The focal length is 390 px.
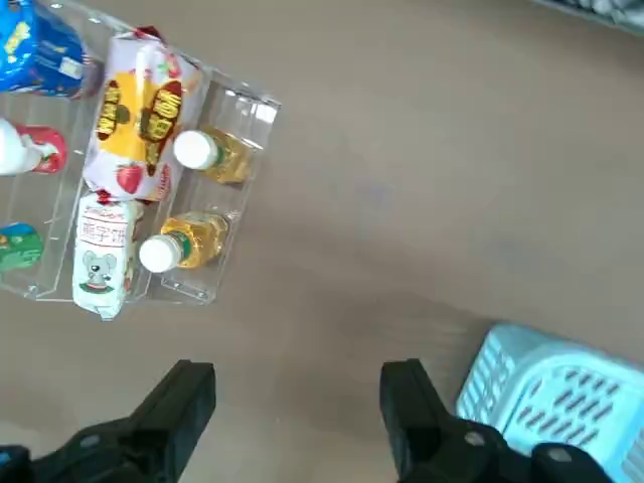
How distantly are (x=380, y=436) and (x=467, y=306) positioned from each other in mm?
253

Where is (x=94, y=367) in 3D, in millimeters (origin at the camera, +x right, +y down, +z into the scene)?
(-378, 200, 632)

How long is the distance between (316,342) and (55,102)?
49.7 cm

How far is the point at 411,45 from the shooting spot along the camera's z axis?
0.527 m

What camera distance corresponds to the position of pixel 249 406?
62.8 cm

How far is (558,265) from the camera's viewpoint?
1.853ft

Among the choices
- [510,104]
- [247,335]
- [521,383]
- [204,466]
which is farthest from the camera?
[204,466]

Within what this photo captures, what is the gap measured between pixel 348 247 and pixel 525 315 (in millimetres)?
285

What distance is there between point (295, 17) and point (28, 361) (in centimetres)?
68.3

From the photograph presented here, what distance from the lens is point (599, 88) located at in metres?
0.522

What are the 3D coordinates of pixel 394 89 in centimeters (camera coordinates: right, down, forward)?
(9.7, -21.7, 53.7)

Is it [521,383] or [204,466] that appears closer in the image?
[521,383]

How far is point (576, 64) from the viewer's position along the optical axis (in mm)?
519

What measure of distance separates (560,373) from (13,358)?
876 mm

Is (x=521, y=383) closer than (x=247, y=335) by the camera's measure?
Yes

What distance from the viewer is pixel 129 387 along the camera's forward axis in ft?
2.081

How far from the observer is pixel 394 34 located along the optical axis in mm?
526

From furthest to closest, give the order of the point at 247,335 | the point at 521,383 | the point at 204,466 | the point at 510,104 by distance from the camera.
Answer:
the point at 204,466
the point at 247,335
the point at 510,104
the point at 521,383

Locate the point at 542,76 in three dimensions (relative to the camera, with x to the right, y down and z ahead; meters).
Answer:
(0.296, -0.229, 0.524)

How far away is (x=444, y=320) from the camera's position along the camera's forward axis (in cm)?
58.8

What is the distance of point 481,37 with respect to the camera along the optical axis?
0.520 metres

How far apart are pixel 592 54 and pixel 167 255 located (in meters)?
0.600
